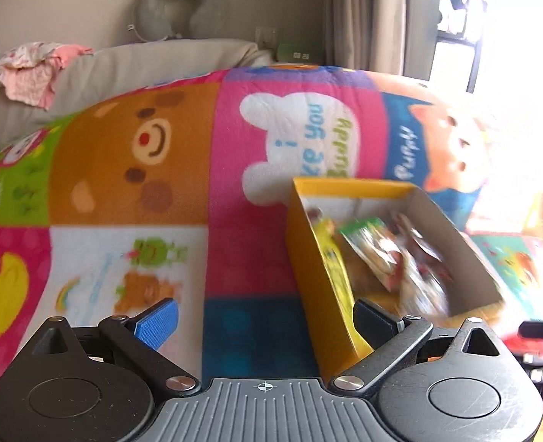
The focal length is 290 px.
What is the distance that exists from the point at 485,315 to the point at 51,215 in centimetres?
44.2

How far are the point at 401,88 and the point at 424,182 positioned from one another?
0.13 metres

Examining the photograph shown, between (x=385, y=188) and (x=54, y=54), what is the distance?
1.01 meters

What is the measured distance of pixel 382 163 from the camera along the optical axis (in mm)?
323

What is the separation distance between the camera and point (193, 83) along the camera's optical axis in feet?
1.07

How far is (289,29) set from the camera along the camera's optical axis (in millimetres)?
867

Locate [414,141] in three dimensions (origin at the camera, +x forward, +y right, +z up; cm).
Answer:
(32.3, 17.9, 10.1)

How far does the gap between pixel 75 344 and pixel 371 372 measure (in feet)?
0.28

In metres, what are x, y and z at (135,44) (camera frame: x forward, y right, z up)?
(0.752, -0.448, 0.591)

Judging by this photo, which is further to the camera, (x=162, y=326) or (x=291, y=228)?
(x=291, y=228)

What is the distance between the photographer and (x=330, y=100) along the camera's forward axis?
313 millimetres

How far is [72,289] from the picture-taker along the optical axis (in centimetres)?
24.4

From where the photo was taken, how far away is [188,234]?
1.006 ft

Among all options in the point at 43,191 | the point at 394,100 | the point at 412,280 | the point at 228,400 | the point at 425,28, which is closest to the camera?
the point at 228,400

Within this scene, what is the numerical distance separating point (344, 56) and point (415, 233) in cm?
58.0

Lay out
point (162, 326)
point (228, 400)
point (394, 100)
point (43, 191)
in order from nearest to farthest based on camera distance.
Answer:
point (228, 400)
point (162, 326)
point (43, 191)
point (394, 100)

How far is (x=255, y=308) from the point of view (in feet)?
0.84

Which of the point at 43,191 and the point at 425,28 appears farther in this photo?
the point at 425,28

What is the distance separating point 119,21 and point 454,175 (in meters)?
1.11

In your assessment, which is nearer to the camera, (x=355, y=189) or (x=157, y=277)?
(x=157, y=277)

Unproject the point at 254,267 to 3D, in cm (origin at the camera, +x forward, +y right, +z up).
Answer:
(29.5, -1.8, -4.8)

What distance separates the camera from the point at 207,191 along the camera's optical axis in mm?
297

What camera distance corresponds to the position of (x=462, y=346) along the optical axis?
6.7 cm
